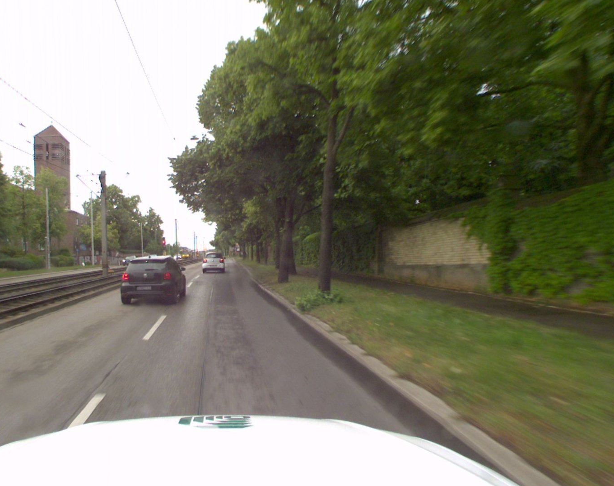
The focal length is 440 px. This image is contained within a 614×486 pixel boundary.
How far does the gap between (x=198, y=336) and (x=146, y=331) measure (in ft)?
3.65

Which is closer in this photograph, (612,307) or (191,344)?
(191,344)

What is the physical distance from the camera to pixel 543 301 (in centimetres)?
1140

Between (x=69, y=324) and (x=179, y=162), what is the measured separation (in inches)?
546

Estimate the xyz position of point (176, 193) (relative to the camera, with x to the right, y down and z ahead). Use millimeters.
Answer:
(-6721, -2484, 21472)

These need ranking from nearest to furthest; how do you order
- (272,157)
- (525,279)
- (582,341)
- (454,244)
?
(582,341)
(525,279)
(454,244)
(272,157)

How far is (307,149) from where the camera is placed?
1698cm

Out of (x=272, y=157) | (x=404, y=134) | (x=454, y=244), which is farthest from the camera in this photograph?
(x=272, y=157)

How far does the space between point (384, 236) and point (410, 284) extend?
156 inches

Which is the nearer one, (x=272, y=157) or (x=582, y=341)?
(x=582, y=341)

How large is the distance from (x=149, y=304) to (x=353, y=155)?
734 centimetres

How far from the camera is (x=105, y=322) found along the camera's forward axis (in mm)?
8868

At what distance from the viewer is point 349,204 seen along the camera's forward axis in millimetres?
20100

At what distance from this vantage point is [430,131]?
8.57 meters

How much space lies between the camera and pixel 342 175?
662 inches

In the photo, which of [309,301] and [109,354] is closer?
[109,354]

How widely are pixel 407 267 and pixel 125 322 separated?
507 inches

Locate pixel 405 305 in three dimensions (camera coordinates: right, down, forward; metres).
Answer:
(1.93, 1.29, 9.85)

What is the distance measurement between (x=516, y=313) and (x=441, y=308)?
1.41 metres

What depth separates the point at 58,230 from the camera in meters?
56.8

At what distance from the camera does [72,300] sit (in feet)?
39.4

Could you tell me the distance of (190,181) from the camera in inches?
886

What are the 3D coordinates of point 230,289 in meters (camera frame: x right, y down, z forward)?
(-3.15, 1.86, 17.45)
